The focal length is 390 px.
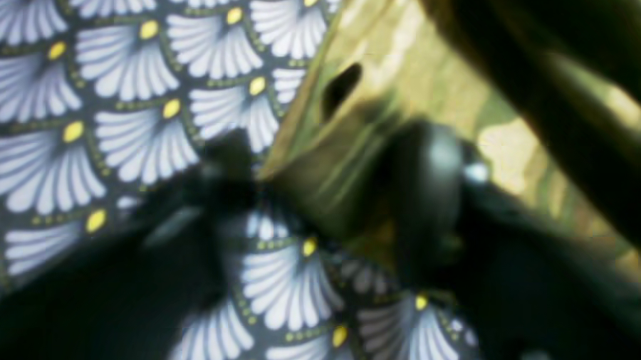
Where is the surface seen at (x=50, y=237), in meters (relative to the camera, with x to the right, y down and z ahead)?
(-0.075, 0.016, 0.108)

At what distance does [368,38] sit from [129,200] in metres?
0.09

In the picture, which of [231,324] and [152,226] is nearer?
[152,226]

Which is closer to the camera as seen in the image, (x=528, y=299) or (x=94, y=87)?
(x=528, y=299)

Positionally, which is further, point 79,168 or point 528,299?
point 79,168

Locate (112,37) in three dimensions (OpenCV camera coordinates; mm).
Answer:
(-67, -46, 124)

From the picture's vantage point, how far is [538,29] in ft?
0.43

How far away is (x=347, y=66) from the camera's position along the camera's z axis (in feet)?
0.43

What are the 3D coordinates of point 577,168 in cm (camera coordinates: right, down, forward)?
(9.0, -0.4, 13.3)

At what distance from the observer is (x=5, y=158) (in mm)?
111

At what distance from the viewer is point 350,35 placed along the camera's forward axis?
0.13 m

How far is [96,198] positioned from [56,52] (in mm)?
49

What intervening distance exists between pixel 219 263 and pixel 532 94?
0.395 ft

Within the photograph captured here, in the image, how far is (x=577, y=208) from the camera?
131 millimetres

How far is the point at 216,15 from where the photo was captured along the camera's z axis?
0.433ft

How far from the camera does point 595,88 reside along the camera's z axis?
0.12 m

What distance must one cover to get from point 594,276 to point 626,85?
0.10 meters

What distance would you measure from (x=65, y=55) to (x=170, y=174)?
0.166 feet

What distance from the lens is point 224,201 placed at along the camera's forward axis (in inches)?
3.72

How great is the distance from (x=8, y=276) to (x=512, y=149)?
15.7 centimetres

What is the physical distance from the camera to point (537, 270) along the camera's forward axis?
68 millimetres
